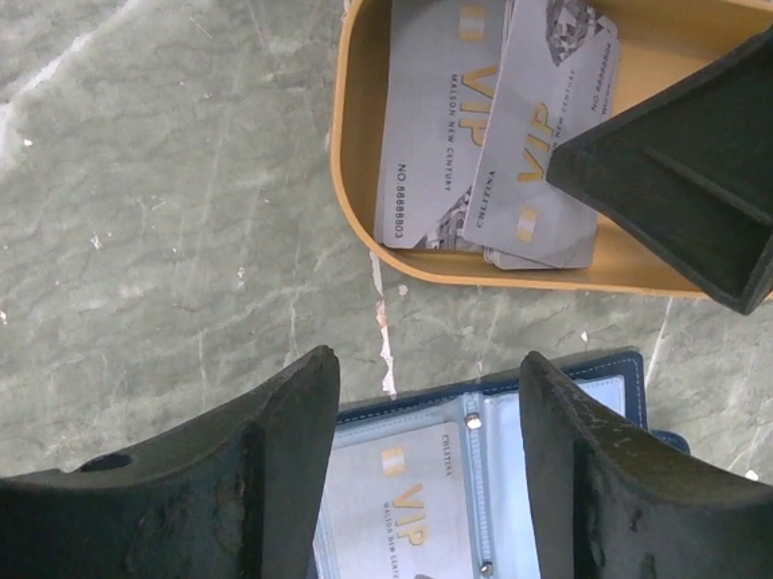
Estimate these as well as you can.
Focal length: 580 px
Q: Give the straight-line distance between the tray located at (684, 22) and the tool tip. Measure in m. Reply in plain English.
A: 0.156 m away.
